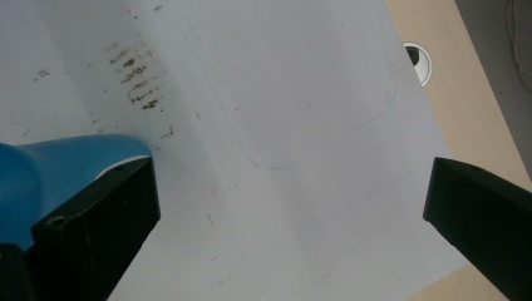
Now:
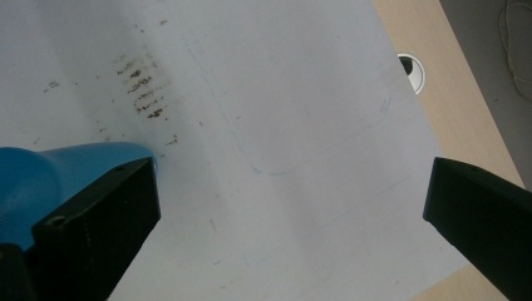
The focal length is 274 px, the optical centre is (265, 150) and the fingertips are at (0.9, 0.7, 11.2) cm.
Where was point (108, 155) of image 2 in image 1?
[100, 149]
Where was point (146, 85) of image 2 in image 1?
[140, 75]
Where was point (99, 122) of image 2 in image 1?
[92, 113]
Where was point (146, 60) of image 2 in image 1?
[140, 48]
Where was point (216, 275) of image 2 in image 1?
[214, 271]
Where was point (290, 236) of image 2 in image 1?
[289, 232]
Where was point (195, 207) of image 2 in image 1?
[192, 202]
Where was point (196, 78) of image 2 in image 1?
[193, 67]
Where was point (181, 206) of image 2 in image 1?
[178, 200]
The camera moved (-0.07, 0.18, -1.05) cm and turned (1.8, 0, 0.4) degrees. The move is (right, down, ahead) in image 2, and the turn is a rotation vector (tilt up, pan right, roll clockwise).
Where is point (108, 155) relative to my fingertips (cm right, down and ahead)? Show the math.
Match in image 1: (100, 149)
Lens distortion: small
Without the rotation = (100, 149) rotated by (-1.8, 0, -0.4) degrees = (100, 159)
Shift in x = 100 - 108 = -8 px, too small to triangulate
Estimated depth ≈ 19.4 cm
Right of the camera = (x - centre x) * depth / focal length = (108 - 265) * 19.4 / 274 = -11.1 cm
Down from the camera = (y - centre y) * depth / focal length = (155 - 150) * 19.4 / 274 = 0.4 cm
Offset = (right, down, depth) - fingertips = (-11.1, 0.4, 19.4) - (0.9, 0.7, 11.2) = (-12.0, -0.3, 8.2) cm
If I closed now, would that point be between the fingertips? no
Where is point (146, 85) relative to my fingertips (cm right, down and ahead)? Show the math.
Match in image 1: (140, 75)
Lens distortion: small
Without the rotation = (140, 75) rotated by (-1.8, 0, -0.4) degrees = (141, 85)
Shift in x = 141 - 146 = -5 px, too small to triangulate
Estimated depth ≈ 27.9 cm
Right of the camera = (x - centre x) * depth / focal length = (146 - 265) * 27.9 / 274 = -12.1 cm
Down from the camera = (y - centre y) * depth / focal length = (85 - 150) * 27.9 / 274 = -6.6 cm
Offset = (right, down, depth) - fingertips = (-12.1, -6.6, 27.9) - (0.9, 0.7, 11.2) = (-13.0, -7.3, 16.7) cm
If I closed now, would that point be between the fingertips? no
